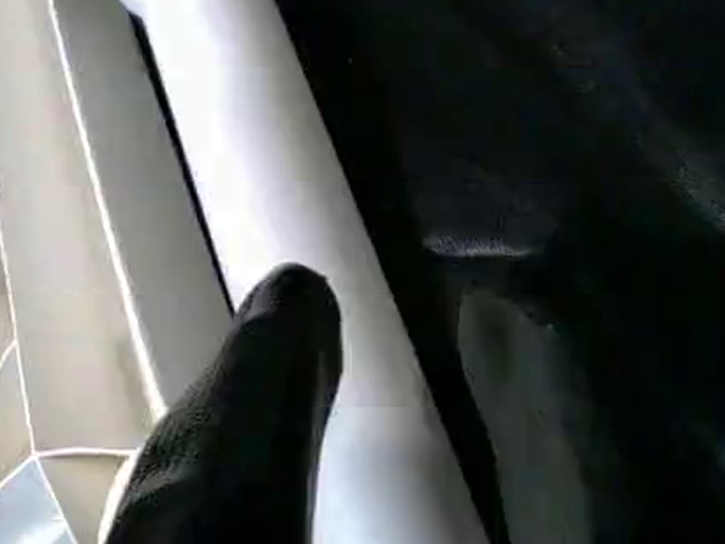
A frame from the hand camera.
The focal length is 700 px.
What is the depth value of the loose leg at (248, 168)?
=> 16.0 cm
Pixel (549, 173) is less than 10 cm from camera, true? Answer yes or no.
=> No
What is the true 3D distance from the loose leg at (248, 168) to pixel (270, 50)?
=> 3.8 cm
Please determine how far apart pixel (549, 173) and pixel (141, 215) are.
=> 10.5 cm
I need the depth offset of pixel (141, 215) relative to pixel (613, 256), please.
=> 4.2 cm
